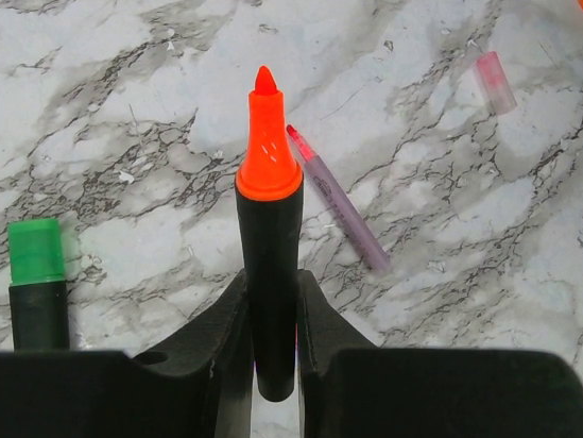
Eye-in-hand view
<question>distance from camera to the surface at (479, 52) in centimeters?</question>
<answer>27.8 cm.</answer>
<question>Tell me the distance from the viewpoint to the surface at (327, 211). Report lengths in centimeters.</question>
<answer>25.3 cm.</answer>
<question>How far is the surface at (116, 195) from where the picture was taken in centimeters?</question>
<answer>24.3 cm.</answer>
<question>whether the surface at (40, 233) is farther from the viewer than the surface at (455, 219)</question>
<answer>No.</answer>
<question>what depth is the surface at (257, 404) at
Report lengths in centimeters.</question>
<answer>23.2 cm.</answer>
